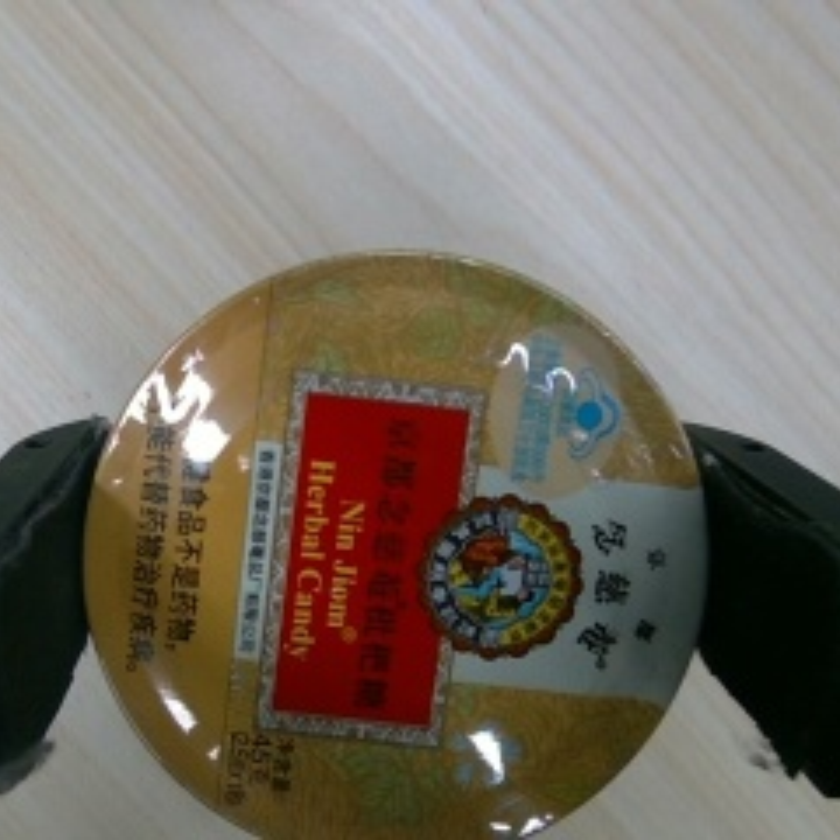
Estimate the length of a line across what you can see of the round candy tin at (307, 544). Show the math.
True span ≈ 5.7 cm
Opposite edges: (89, 544), (701, 544)
Span in the image = 701 − 89 = 612 px
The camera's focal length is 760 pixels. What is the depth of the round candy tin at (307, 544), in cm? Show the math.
Depth = focal length × true span / span in the image = 760 × 5.7 / 612 = 7.1 cm
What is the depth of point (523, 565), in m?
0.070
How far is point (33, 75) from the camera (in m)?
0.177
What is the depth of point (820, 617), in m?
0.064
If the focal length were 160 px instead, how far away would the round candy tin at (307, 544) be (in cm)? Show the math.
Depth = focal length × true span / span in the image = 160 × 5.7 / 612 = 1.5 cm
